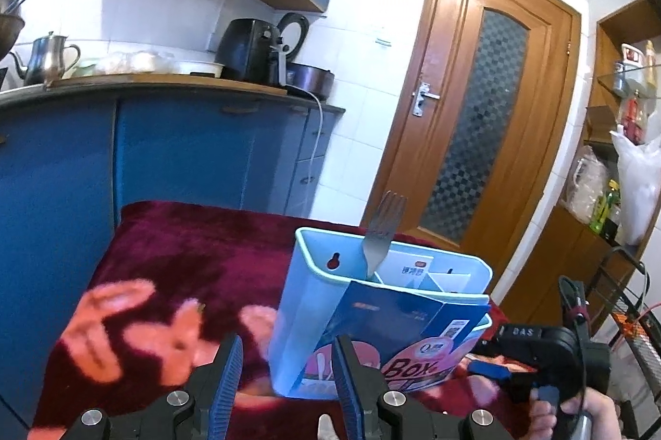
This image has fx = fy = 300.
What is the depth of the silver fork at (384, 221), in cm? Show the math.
Physical span ≈ 6.0 cm
Endpoints: (366, 267), (396, 193)
Apparent span = √((396 − 366)² + (267 − 193)²) = 80 px
Depth = focal length × physical span / apparent span = 300 × 6.0 / 80 = 22.5 cm
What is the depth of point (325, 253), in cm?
21.7
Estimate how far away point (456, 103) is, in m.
1.097
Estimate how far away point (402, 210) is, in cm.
20.7
